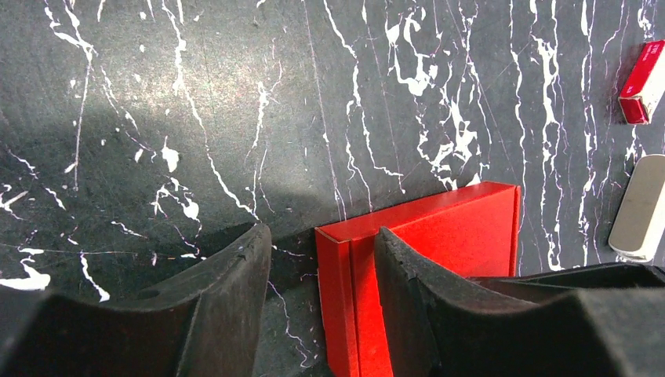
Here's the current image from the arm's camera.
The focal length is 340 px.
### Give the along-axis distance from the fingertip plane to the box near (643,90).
177 millimeters.

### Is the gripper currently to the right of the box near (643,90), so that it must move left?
No.

